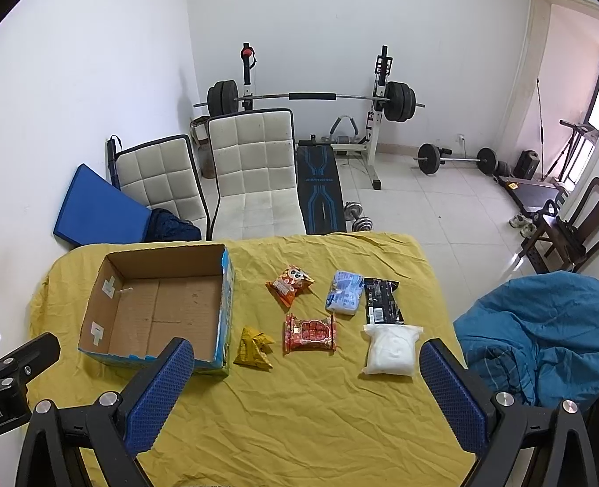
<question>Please compare pixel (487, 106) and pixel (333, 481) and say which is nearer to the camera.</question>
<answer>pixel (333, 481)</answer>
<question>Please compare pixel (156, 130) and pixel (303, 471) and say which is nearer to the camera.</question>
<answer>pixel (303, 471)</answer>
<question>Please compare pixel (335, 139) and pixel (190, 417) and say which is nearer to the camera.</question>
<answer>pixel (190, 417)</answer>
<question>What's the distance from my viewpoint to pixel (392, 140)? (Unit: m) Round it. Leave out the unit.</question>
<answer>2.4</answer>
<question>Distance of pixel (156, 130) relative to pixel (392, 140)? (Unit: m) Round it. Leave out the unit.</question>
<answer>2.1</answer>
<question>Say how far pixel (335, 139) is from pixel (190, 417). (Unit: m) Round it. Leave out the unit.</question>
<answer>2.4</answer>
<question>Give an estimate of the distance between pixel (303, 471) and pixel (487, 106). (Unit: m) Round it. Leave out the unit.</question>
<answer>3.1</answer>
